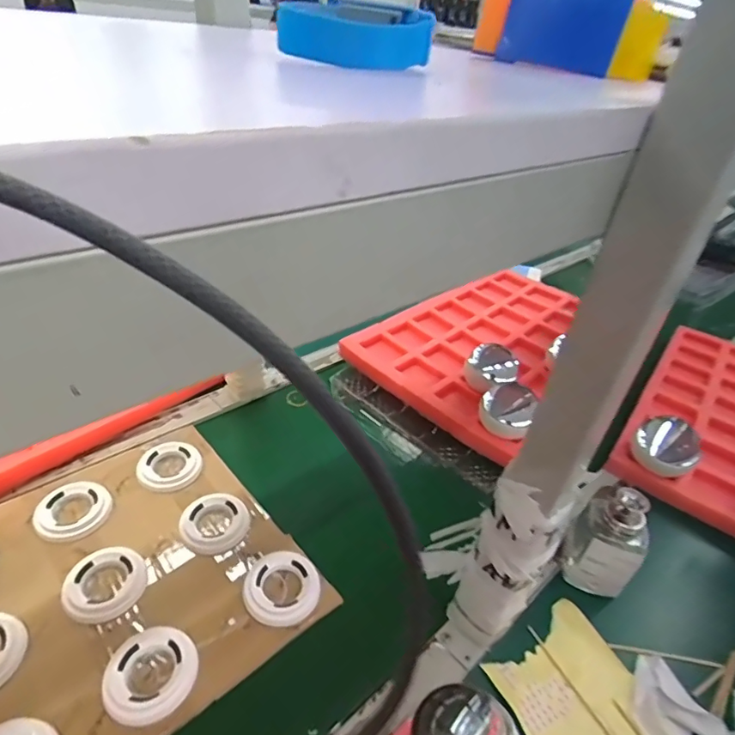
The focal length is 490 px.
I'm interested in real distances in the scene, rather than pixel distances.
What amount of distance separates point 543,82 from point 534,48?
0.326m

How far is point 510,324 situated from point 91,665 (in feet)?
2.595

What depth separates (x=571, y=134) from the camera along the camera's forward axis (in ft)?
0.783

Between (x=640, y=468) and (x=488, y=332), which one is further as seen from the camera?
(x=488, y=332)

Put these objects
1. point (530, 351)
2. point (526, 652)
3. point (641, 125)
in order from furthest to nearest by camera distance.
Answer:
point (530, 351), point (526, 652), point (641, 125)

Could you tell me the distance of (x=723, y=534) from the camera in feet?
1.960

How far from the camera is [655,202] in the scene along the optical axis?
0.837 feet

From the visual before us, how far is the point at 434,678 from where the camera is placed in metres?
0.434

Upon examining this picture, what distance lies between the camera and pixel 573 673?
448mm

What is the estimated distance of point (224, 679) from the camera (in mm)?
415

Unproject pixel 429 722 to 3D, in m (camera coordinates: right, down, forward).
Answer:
(0.045, 0.258, 0.355)

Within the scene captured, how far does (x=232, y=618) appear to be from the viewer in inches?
17.79

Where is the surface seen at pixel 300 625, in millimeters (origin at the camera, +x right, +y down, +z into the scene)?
(-62, 238, 451)

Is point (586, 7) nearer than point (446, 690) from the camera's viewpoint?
No

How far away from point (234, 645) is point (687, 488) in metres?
0.562

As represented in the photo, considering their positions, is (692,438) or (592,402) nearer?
(592,402)

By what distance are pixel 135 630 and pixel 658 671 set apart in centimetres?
48.0

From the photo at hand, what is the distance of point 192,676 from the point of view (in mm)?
411

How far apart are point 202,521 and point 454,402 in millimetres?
369

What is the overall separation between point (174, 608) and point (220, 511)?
11.1cm

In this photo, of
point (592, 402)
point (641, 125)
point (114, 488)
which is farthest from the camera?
point (114, 488)

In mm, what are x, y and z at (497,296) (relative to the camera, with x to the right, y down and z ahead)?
(261, -142, 980)

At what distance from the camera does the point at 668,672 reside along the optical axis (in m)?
0.451
